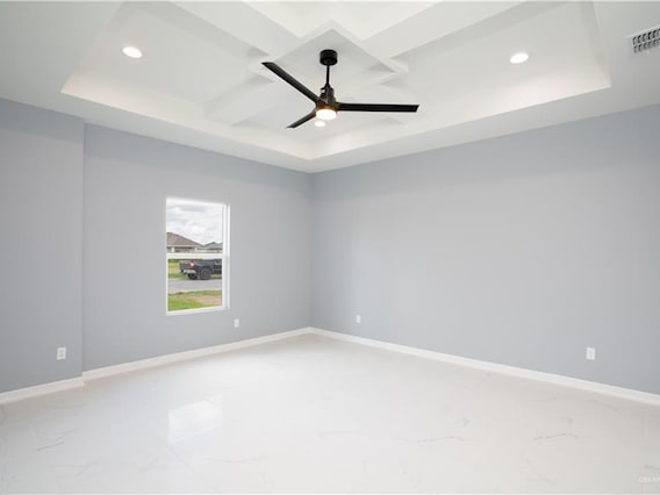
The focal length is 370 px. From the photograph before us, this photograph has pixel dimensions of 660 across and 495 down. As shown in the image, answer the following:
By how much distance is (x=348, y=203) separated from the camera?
585 cm

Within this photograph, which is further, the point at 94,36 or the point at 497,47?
the point at 497,47

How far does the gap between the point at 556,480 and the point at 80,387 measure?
413 centimetres

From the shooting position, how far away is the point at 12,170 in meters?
3.38

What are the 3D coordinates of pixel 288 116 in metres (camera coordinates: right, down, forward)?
(-0.50, -1.58, 4.43)

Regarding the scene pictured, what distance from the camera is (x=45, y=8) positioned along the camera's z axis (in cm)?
213

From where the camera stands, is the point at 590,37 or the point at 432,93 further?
the point at 432,93

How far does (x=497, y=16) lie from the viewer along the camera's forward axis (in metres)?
2.48

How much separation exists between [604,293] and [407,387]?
2.18 meters

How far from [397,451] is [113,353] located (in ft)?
10.8

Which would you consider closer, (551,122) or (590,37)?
(590,37)

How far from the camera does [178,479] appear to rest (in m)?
2.22

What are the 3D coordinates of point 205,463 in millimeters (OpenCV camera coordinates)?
(-812, 1404, 2392)

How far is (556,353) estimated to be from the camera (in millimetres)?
3874

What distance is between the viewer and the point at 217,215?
207 inches

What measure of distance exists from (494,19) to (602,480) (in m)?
3.05

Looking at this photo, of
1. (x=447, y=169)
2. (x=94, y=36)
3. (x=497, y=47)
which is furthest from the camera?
(x=447, y=169)

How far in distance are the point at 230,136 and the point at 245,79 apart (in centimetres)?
112

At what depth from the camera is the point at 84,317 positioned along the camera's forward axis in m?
3.90

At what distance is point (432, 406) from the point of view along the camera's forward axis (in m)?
3.28

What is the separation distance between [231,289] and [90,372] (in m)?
1.90

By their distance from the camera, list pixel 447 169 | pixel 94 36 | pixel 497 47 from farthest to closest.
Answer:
1. pixel 447 169
2. pixel 497 47
3. pixel 94 36

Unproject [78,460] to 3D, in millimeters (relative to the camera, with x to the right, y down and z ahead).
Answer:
(-1645, 1396, 2412)
